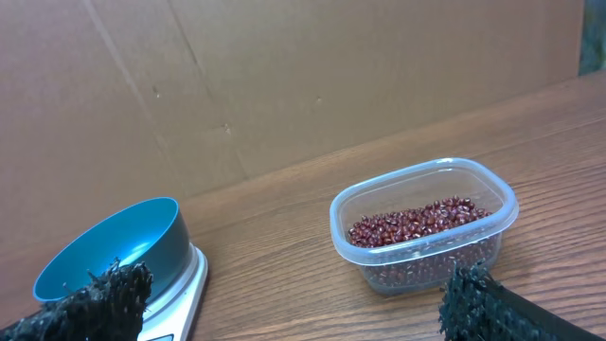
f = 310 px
Is it a move to the right to line the TCP up with the bowl @ 404,266? Yes
With respect to the gripper, is the scale @ 169,315 located on the left or on the right? Reply in plain English. For the scale @ 169,315, it's left.
How far forward of the tool tip is the bowl @ 404,266, along the tool axis? Reply in plain English. The bowl @ 404,266: 131 mm.
Is the gripper going to be short of the scale @ 169,315 even after moving 70 mm in the direction it points? Yes
